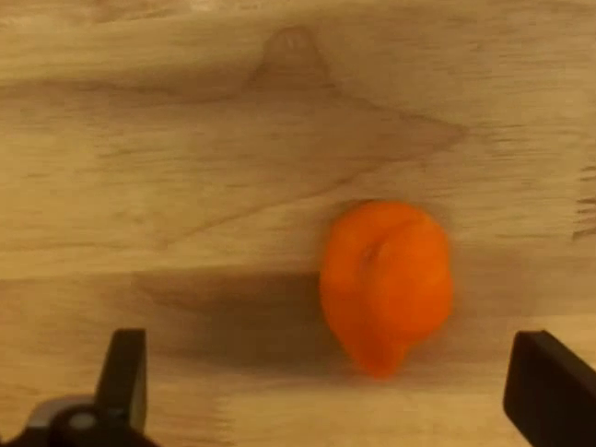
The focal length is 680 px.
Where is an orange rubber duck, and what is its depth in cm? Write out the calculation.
Location: (391, 270)
Endpoints: (331, 226), (434, 332)
Apparent span = sqrt((434 - 331)^2 + (332 - 226)^2) = 148 px
Real span ≈ 4.0 cm
Depth = focal length * real span / apparent span = 680 * 4.0 / 148 = 18.4 cm
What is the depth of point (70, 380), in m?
0.24
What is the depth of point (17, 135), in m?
0.21
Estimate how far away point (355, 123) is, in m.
0.20
